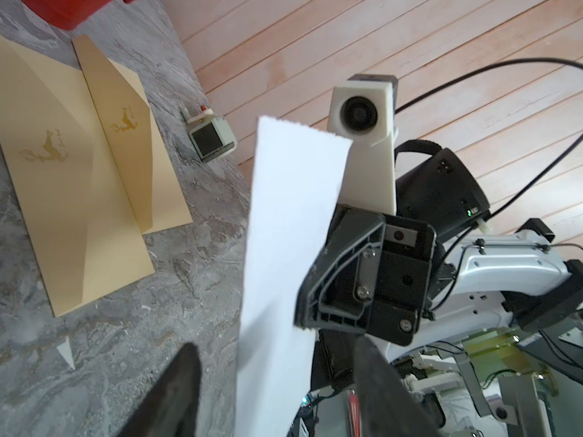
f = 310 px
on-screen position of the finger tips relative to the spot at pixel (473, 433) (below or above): above
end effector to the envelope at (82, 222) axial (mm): 151
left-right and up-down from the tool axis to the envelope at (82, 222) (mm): left: 162, then down: 60
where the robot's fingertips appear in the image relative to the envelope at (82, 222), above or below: below
